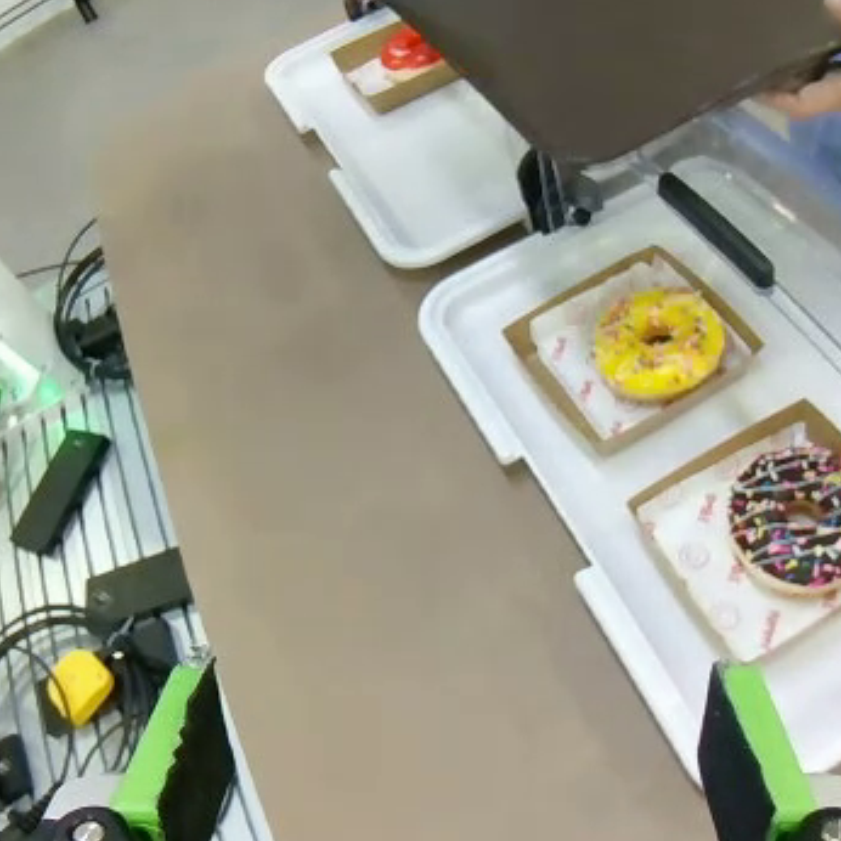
> The yellow donut — how wide is it in reality?
around 4 inches
